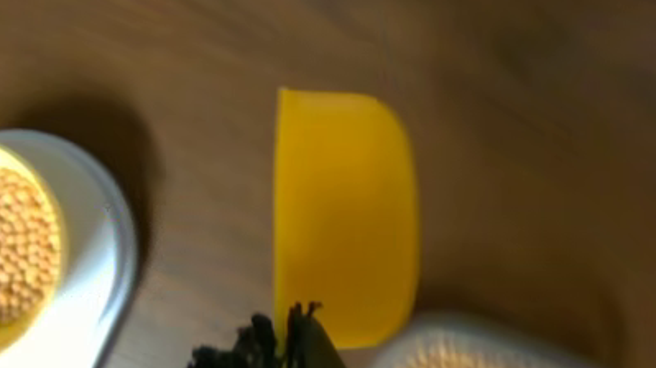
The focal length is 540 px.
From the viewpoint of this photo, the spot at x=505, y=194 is 37.4 centimetres away.
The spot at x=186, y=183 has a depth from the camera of 34.7 centimetres.
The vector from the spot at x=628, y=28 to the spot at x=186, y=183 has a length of 32.4 centimetres.
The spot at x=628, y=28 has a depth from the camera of 39.3 centimetres.
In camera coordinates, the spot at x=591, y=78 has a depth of 38.8 centimetres.
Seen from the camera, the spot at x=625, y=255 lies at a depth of 38.3 centimetres.
